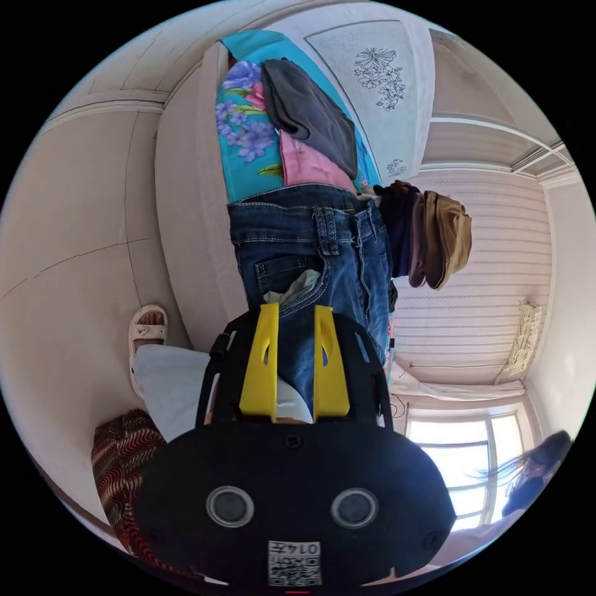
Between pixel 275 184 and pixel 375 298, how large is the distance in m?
0.285

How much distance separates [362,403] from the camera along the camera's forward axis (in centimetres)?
6.2

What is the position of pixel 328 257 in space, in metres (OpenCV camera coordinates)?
(0.034, -0.056, 0.207)

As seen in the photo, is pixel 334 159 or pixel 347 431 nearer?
pixel 347 431

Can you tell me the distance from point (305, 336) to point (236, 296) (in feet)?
0.340

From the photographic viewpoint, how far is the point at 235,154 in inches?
6.51

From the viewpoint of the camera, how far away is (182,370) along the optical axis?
0.821 ft

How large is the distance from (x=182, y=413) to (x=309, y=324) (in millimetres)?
202

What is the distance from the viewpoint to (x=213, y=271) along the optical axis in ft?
0.783

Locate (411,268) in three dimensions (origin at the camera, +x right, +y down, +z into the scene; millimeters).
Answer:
(293, -94, 405)

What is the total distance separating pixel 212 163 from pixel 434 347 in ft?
8.191

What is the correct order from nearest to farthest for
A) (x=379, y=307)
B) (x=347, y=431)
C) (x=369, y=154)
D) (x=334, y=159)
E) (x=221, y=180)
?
(x=347, y=431), (x=221, y=180), (x=334, y=159), (x=379, y=307), (x=369, y=154)

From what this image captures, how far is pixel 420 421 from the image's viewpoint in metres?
1.630

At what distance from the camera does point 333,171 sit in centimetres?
24.5

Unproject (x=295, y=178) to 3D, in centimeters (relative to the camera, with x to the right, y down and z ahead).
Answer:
(-0.7, -15.5, 18.5)

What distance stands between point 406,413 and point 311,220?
2.505 m

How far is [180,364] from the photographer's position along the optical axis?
0.269 m

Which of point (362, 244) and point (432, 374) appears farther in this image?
point (432, 374)

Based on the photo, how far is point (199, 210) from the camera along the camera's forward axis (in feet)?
0.712

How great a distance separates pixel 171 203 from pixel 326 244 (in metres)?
0.365

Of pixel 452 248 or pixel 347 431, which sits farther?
pixel 452 248

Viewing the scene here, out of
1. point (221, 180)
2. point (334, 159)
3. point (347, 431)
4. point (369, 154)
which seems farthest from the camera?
point (369, 154)

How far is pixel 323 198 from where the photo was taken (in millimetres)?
204
